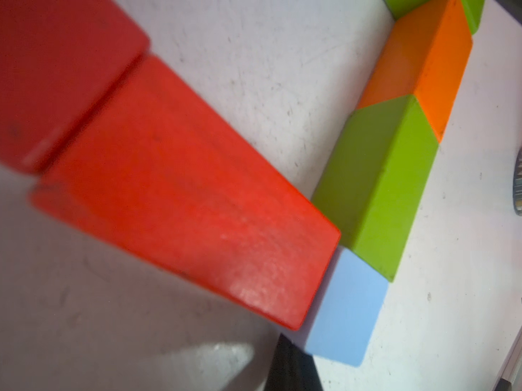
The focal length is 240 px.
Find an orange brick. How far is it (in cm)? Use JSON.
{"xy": [424, 55], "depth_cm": 9.4}
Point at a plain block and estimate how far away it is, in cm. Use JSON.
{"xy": [370, 189], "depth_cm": 7.9}
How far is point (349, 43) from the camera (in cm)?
10.2
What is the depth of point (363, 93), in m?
0.11
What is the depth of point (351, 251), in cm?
7.4
